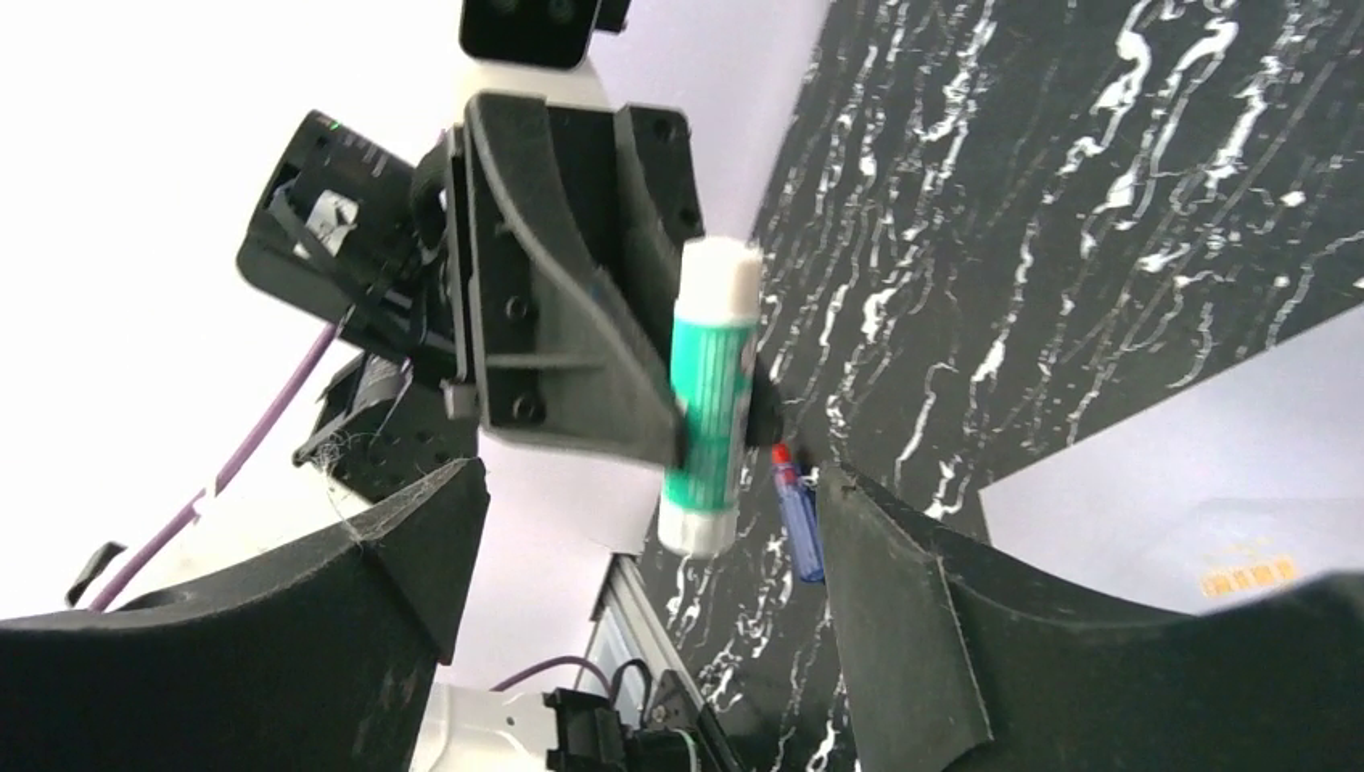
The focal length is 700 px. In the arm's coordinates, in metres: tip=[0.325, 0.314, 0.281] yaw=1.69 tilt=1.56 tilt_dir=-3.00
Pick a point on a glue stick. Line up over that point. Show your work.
Glue stick: pixel (723, 261)
Where the gripper would land: (1313, 644)
Gap right in the image ~ 0.033 m (measured parallel to the ground, though from here the point appears left of the landing spot)
Gap up in the image ~ 0.034 m
Image right, in the arm's axes = (cos(yaw), sin(yaw)) = (cos(1.69), sin(1.69)) = (-0.119, 0.993)
Image up, in the arm's axes = (-sin(yaw), cos(yaw)) = (-0.993, -0.119)
Move = gap right * image right + gap up * image up = 0.033 * (-0.119, 0.993) + 0.034 * (-0.993, -0.119) = (-0.038, 0.029) m
Goal = tip + move = (0.325, 0.314) + (-0.038, 0.029) = (0.287, 0.343) m
Length of the move = sqrt((-0.038)**2 + 0.029**2) = 0.048 m
Lined up before moving (within 0.02 m)? 0.048 >= 0.02, so no
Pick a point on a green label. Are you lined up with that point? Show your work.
Green label: pixel (713, 349)
Where the gripper would land: (1313, 644)
Gap right in the image ~ 0.019 m (measured parallel to the ground, though from here the point appears left of the landing spot)
Gap up in the image ~ 0.023 m
Image right, in the arm's axes = (cos(yaw), sin(yaw)) = (cos(1.69), sin(1.69)) = (-0.119, 0.993)
Image up, in the arm's axes = (-sin(yaw), cos(yaw)) = (-0.993, -0.119)
Move = gap right * image right + gap up * image up = 0.019 * (-0.119, 0.993) + 0.023 * (-0.993, -0.119) = (-0.025, 0.016) m
Goal = tip + move = (0.325, 0.314) + (-0.025, 0.016) = (0.300, 0.330) m
Length of the move = sqrt((-0.025)**2 + 0.016**2) = 0.030 m
Lined up (within 0.02 m)? 0.030 >= 0.02, so no
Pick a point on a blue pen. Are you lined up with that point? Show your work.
Blue pen: pixel (793, 494)
Where the gripper would land: (1313, 644)
Gap right in the image ~ -0.256 m
Gap up in the image ~ 0.189 m
Image right, in the arm's axes = (cos(yaw), sin(yaw)) = (cos(1.69), sin(1.69)) = (-0.119, 0.993)
Image up, in the arm's axes = (-sin(yaw), cos(yaw)) = (-0.993, -0.119)
Move = gap right * image right + gap up * image up = -0.256 * (-0.119, 0.993) + 0.189 * (-0.993, -0.119) = (-0.157, -0.277) m
Goal = tip + move = (0.325, 0.314) + (-0.157, -0.277) = (0.168, 0.037) m
Length of the move = sqrt((-0.157)**2 + (-0.277)**2) = 0.318 m
Lined up (within 0.02 m)? 0.318 >= 0.02, so no
